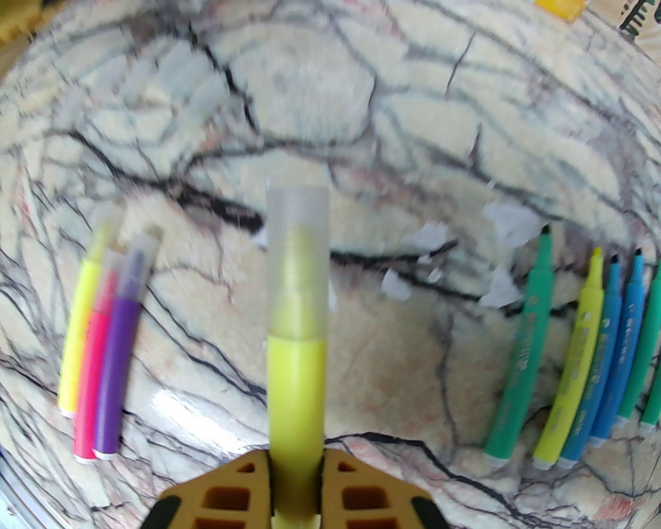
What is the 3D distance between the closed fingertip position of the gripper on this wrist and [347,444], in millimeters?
70

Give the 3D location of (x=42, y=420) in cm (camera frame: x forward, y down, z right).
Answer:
(17.3, 10.9, -18.2)

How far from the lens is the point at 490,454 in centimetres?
12.5

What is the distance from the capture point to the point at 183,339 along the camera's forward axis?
6.61 inches

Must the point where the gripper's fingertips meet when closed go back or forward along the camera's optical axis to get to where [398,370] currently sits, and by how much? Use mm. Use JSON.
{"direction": "forward", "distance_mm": 60}

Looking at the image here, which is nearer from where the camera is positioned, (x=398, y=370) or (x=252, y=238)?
(x=398, y=370)

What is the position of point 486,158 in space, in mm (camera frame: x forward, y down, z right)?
(161, -60, 103)

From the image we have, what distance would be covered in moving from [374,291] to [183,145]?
0.136m

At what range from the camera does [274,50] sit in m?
0.195

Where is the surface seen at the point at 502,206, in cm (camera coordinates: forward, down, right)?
(15.6, -3.2, 10.7)

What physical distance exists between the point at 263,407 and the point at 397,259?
9.5 cm

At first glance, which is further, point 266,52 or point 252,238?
point 266,52

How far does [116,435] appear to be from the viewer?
0.156 meters

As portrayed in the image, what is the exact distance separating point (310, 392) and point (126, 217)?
0.161m

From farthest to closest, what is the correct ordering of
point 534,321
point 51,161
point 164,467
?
point 51,161 > point 164,467 > point 534,321

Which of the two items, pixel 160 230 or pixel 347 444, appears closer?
pixel 347 444

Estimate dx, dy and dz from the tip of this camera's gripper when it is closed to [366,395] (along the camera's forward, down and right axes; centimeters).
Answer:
(6.0, 1.0, 3.0)

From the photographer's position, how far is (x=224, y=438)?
0.156 meters

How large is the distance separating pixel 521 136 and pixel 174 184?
0.207 m

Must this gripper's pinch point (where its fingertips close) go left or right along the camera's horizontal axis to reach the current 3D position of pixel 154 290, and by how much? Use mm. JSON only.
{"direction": "left", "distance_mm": 79}

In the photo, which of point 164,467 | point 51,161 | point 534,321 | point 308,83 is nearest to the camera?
point 534,321

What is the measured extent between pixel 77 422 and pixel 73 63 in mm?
319

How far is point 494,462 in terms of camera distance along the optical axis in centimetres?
13.2

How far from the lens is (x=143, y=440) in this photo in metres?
0.161

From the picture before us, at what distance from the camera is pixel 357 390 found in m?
0.151

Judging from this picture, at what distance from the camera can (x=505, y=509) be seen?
0.407 ft

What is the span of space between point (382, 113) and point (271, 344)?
0.149m
